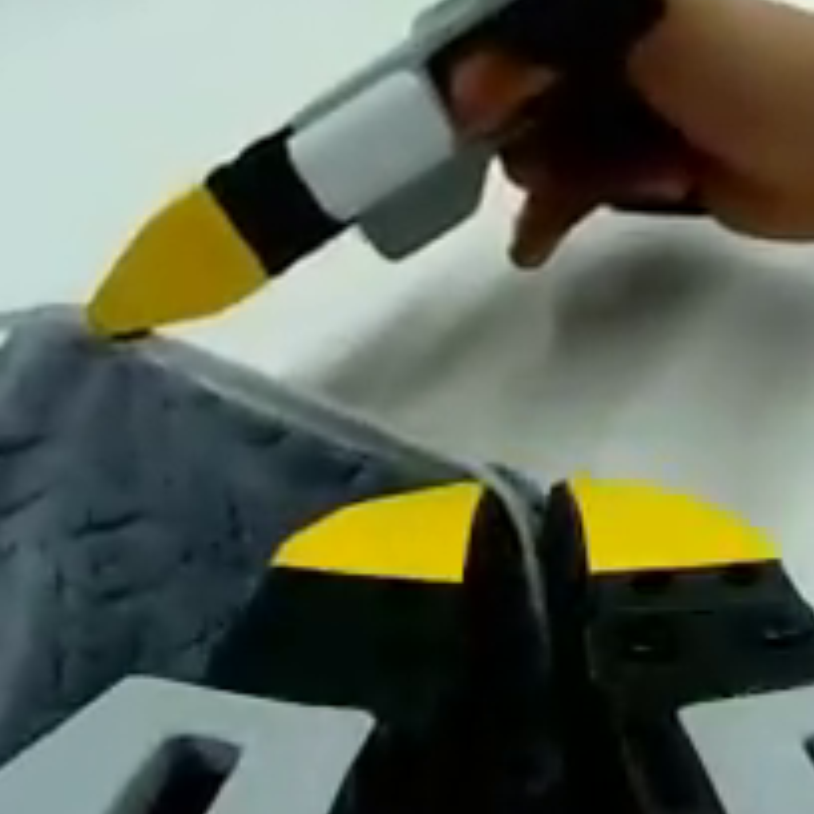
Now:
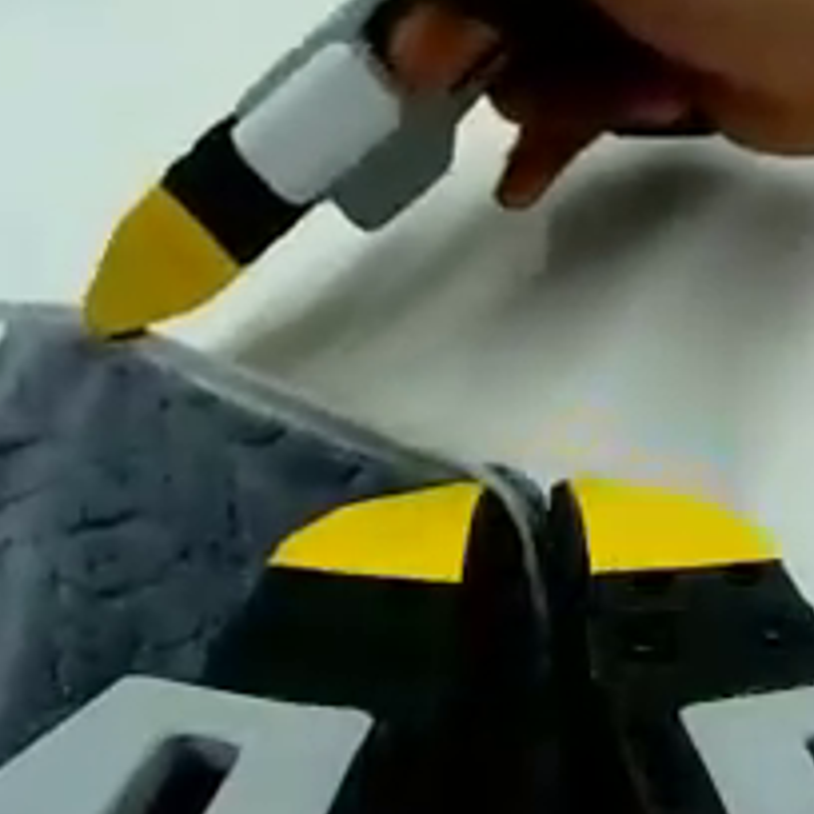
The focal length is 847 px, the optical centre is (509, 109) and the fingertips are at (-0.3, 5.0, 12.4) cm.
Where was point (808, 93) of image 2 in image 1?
[802, 184]
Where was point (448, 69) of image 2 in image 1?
[496, 114]
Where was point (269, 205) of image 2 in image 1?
[310, 216]
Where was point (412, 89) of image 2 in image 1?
[464, 126]
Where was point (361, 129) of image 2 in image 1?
[414, 154]
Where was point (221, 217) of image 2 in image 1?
[258, 224]
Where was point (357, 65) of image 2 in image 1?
[421, 94]
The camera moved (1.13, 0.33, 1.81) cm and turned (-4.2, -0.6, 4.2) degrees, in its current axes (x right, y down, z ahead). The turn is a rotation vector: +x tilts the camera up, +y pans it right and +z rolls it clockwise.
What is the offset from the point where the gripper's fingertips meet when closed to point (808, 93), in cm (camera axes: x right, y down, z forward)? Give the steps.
Same point in image 1: (802, 184)
Lens distortion: too large to triangulate
Depth by eye: about 18.0 cm
Right of the camera: about 6.6 cm
Down from the camera: about -0.3 cm
From the fingertips = (right, down, depth) - fingertips = (6.6, -0.3, 18.0) - (-0.3, 5.0, 12.4) = (6.9, -5.3, 5.6) cm
Between the fingers? no
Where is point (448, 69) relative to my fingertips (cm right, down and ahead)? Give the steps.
Same point in image 1: (496, 114)
Lens distortion: small
Corrected for the turn = (496, 114) rotated by (4.2, 0.6, -4.2) degrees = (503, 52)
Shift in x = 503 - 448 = 55 px
Pixels from centre = 503 - 509 = -6 px
Depth = (focal length * move right - pixels from centre * move ahead) / shift = (847 * 1.13 - (-6) * 1.81) / 55 = (957.11 - (-10.86)) / 55 = 967.97 / 55 = 17.6 cm
Right of the camera = (x - centre x) * depth / focal length = (448 - 509) * 17.6 / 847 = -1.3 cm
Down from the camera = (y - centre y) * depth / focal length = (69 - 109) * 17.6 / 847 = -0.8 cm
From the fingertips = (right, down, depth) - fingertips = (-1.3, -0.8, 17.6) - (-0.3, 5.0, 12.4) = (-1.0, -5.8, 5.2) cm
Between the fingers? no
